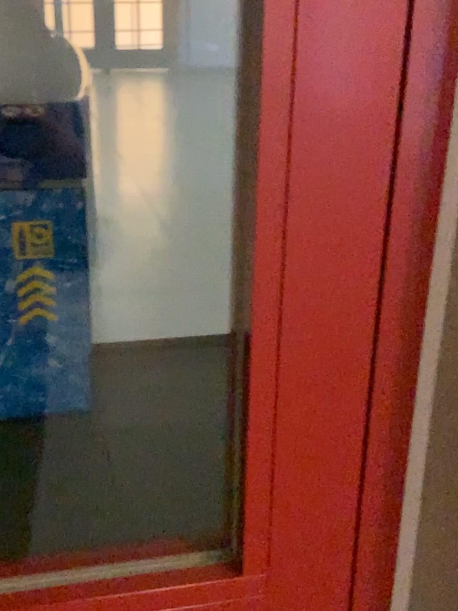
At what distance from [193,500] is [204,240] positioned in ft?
4.01

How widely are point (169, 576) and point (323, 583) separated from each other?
4.9 inches

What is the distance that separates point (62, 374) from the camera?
9.58ft

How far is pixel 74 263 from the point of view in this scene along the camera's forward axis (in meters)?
2.14

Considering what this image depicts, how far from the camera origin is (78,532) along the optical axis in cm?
245

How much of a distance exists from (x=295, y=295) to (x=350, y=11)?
0.19m

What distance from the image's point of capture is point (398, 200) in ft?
1.87

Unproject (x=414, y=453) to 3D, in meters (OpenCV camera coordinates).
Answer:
(0.14, 0.11, 0.66)

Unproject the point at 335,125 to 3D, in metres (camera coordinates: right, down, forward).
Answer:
(0.07, -0.11, 0.54)

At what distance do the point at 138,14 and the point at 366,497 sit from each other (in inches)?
107

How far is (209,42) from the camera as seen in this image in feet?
10.5

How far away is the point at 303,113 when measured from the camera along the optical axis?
534mm

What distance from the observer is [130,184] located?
10.8 ft

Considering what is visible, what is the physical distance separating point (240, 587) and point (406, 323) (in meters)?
0.24

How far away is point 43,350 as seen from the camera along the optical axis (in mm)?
2870

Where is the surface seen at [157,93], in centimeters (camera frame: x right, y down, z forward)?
(-27, -80, 318)

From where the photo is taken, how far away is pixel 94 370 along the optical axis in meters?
3.38

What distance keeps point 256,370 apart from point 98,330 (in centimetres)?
295
